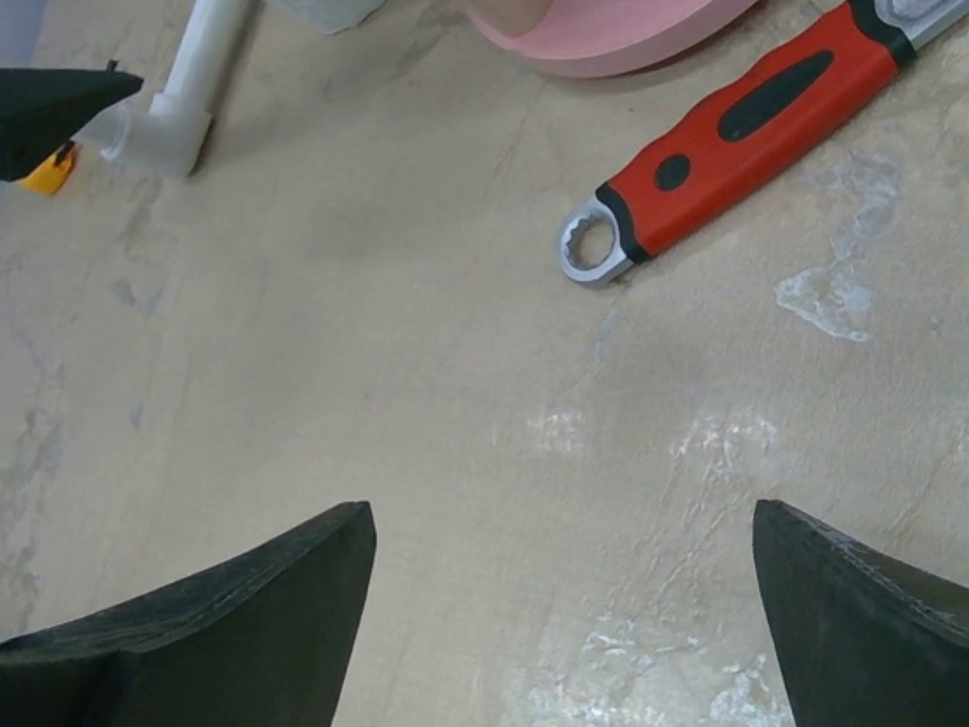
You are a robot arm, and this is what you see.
the red-handled wrench along-axis offset from the gripper tips (inches)	5
the pink board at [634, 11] lateral displacement from the gripper axis (inches)	right 1
the red-handled wrench side relative to gripper (left/right)	right
